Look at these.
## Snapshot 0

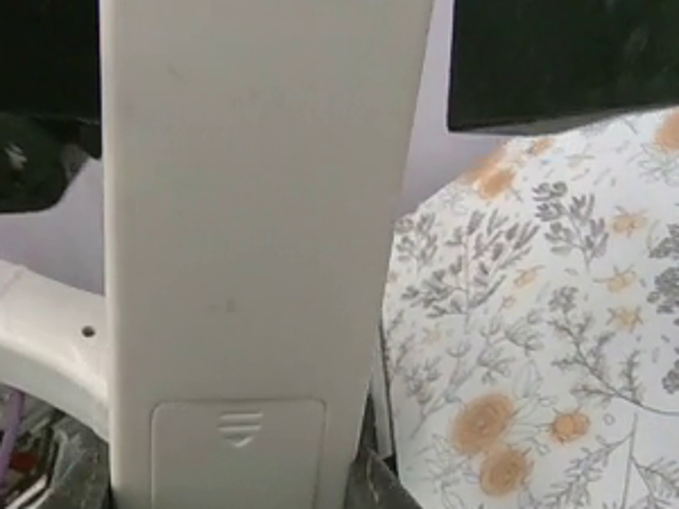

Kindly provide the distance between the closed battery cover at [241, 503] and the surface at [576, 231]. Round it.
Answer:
Approx. 0.45 m
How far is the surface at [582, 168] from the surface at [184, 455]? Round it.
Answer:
Approx. 0.51 m
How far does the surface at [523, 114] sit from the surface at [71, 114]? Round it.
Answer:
Approx. 0.08 m
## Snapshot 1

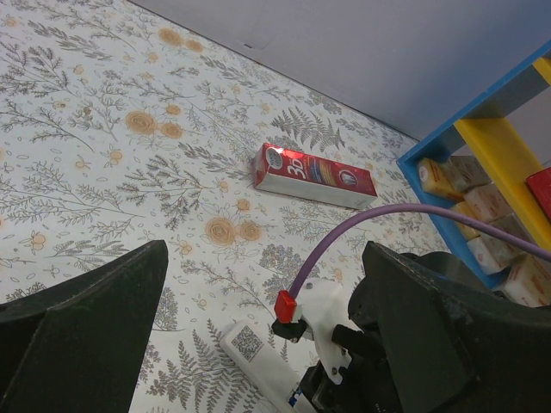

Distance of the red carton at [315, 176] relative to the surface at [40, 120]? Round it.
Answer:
Approx. 0.36 m
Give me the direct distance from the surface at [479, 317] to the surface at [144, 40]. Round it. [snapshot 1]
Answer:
Approx. 0.59 m
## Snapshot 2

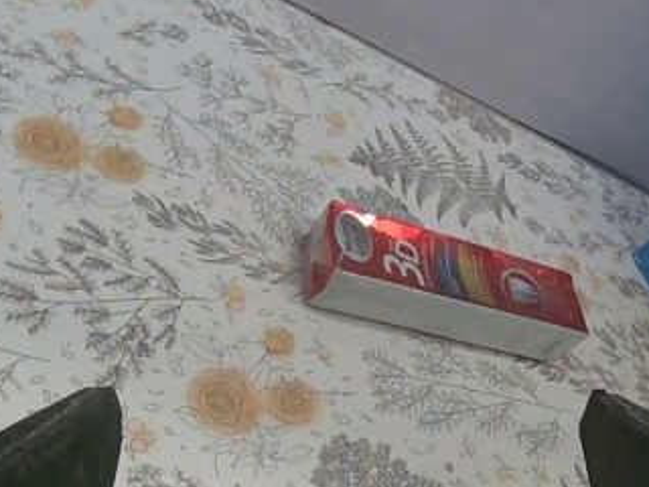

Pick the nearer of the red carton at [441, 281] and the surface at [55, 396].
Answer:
The surface at [55, 396]
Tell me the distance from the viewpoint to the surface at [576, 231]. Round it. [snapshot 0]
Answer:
Approx. 0.55 m
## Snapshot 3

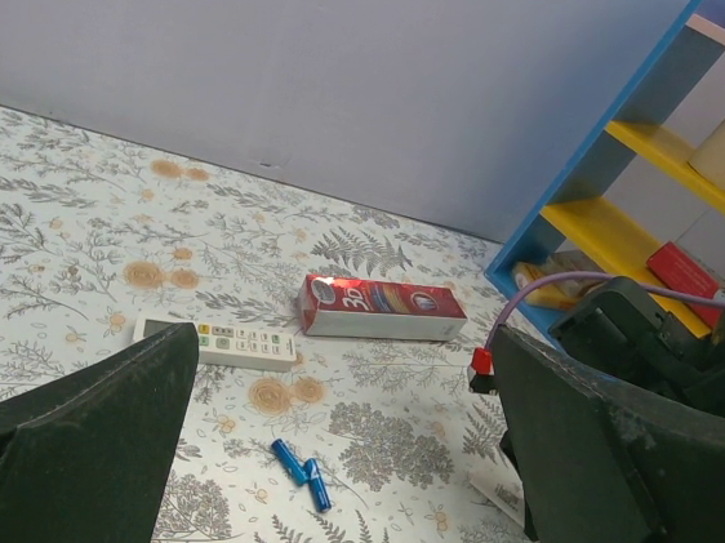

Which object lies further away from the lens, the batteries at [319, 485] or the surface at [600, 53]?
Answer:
The surface at [600, 53]
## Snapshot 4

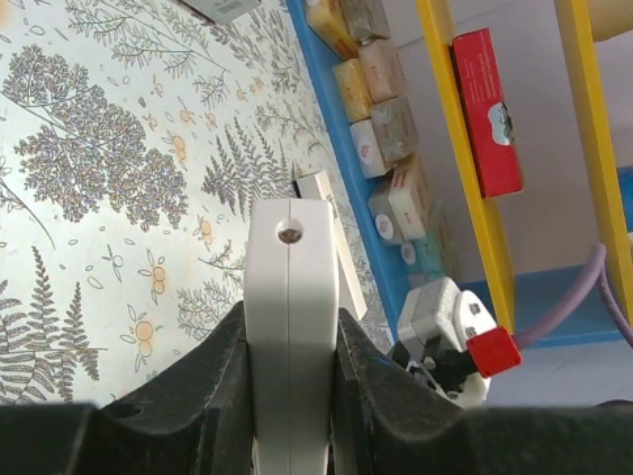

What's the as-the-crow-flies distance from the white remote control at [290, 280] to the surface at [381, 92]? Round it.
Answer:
Approx. 0.57 m
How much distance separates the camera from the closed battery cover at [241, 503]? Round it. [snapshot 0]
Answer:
Approx. 0.12 m
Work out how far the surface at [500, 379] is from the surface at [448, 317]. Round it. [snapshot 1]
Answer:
Approx. 0.02 m
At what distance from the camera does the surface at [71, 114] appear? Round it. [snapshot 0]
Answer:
Approx. 0.16 m
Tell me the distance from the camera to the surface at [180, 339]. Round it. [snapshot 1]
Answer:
Approx. 0.34 m
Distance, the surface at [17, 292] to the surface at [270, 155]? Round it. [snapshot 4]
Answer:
Approx. 0.27 m
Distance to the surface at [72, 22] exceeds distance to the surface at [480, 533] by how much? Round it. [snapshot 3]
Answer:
Approx. 0.14 m
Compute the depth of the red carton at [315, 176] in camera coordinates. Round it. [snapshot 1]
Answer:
Approx. 0.50 m
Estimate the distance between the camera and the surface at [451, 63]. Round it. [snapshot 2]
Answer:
Approx. 0.73 m
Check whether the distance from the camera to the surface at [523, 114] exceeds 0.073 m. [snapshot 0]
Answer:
Yep
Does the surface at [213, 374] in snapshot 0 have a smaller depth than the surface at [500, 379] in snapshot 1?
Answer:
Nope
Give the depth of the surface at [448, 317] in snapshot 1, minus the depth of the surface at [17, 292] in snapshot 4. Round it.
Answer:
-0.14 m
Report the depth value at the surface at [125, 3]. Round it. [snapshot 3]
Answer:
Approx. 0.58 m
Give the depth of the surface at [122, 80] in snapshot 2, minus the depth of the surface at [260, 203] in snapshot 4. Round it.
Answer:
0.41 m
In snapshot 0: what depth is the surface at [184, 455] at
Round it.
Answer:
Approx. 0.12 m
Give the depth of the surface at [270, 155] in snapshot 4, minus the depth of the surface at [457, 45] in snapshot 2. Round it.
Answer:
-0.26 m
